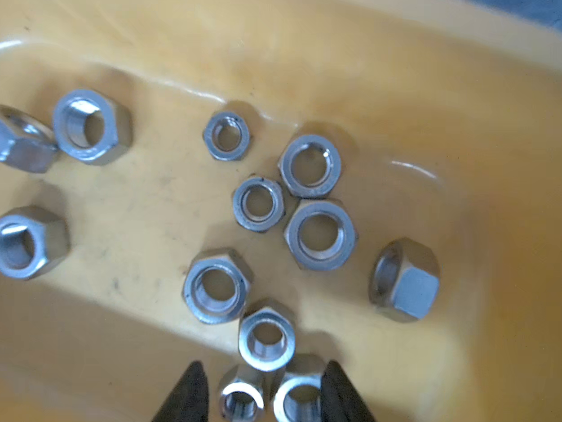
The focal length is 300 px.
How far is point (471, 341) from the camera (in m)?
0.111
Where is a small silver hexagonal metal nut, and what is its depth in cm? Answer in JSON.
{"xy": [239, 393], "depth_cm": 11.9}
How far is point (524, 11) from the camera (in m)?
0.103
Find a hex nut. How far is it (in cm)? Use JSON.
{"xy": [8, 134], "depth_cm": 9.9}
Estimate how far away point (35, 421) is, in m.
0.124
